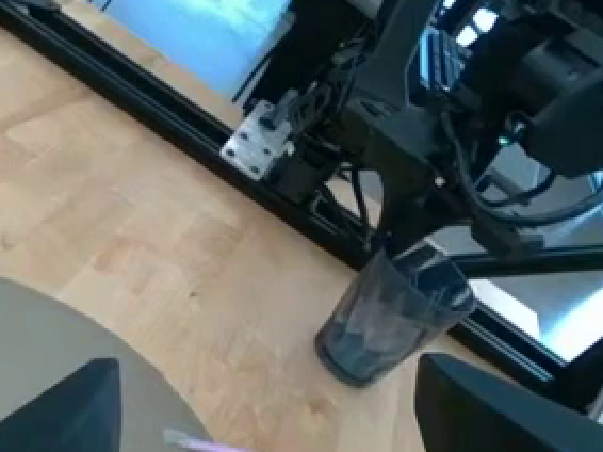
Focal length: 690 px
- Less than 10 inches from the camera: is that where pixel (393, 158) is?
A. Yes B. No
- B. No
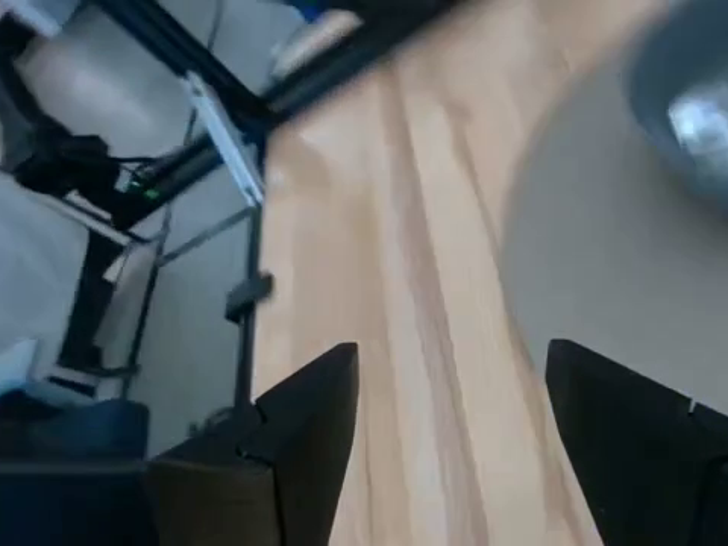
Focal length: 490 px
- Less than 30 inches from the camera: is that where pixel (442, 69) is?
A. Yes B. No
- A. Yes
